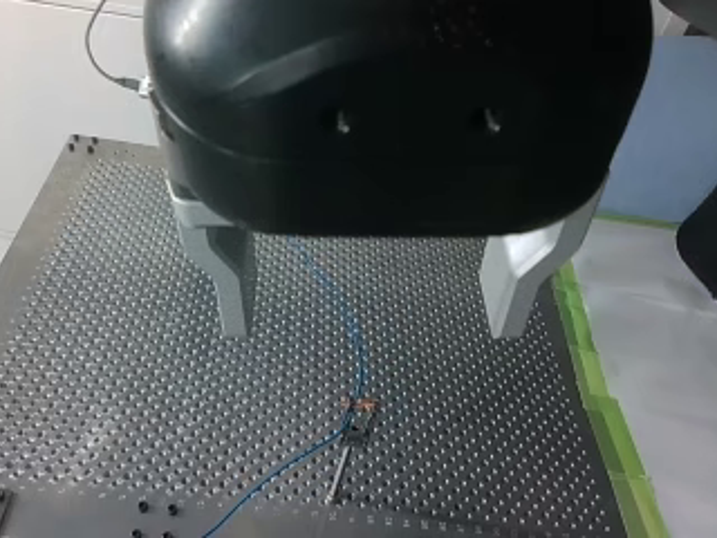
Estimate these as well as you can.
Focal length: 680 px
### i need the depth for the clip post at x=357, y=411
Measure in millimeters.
Around 643 millimeters

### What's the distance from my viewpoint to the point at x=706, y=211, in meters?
Around 1.210 meters

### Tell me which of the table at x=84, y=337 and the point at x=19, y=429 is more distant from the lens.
The table at x=84, y=337

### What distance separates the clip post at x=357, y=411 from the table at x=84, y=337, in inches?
Around 15.4 inches

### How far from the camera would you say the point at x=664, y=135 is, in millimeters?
Around 1398 millimeters

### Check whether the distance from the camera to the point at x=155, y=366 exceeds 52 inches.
Nope

